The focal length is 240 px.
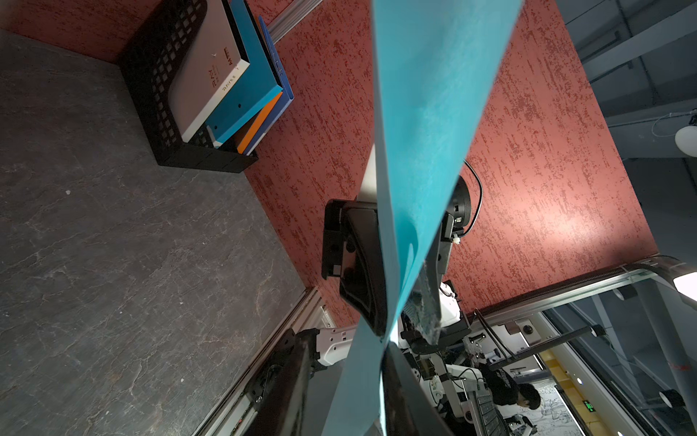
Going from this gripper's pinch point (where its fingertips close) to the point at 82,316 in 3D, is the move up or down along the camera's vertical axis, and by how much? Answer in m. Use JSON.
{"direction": "down", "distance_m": 0.085}

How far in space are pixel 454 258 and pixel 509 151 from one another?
319 millimetres

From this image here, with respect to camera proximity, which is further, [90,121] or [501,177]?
[501,177]

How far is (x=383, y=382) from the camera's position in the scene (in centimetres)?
8.7

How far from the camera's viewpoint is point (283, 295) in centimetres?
74.3

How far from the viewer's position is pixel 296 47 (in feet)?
2.457

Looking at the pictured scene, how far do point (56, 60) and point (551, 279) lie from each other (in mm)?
1238

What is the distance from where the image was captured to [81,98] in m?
0.473

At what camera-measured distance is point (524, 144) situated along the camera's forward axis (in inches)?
25.51

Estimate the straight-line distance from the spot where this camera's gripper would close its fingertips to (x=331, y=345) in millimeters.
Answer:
479

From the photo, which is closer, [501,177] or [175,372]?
[175,372]

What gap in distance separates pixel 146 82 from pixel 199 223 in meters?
0.319

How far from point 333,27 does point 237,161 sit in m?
0.460

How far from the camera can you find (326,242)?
19.9cm

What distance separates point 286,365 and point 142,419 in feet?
1.525

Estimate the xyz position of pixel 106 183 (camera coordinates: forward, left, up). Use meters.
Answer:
(0.452, 0.442, 0.057)

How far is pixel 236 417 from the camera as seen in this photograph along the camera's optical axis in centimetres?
47.7

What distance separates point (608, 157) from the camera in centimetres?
60.7

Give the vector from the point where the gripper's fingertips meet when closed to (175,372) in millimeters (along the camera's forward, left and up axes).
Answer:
(329, 296, -202)

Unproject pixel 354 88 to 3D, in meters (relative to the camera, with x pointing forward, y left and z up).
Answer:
(0.732, -0.025, 0.359)

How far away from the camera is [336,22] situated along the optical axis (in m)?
0.707

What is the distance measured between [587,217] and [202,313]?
96.3cm

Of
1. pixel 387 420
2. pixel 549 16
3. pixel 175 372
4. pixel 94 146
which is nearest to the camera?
pixel 387 420

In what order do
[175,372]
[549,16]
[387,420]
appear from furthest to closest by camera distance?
[549,16]
[175,372]
[387,420]

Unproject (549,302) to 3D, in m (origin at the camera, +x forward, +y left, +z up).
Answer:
(0.684, -0.570, -0.224)

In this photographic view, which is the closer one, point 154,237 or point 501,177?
point 154,237

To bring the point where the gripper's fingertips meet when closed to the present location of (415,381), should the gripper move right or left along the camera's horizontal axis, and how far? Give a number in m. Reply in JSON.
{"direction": "right", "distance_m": 0.021}
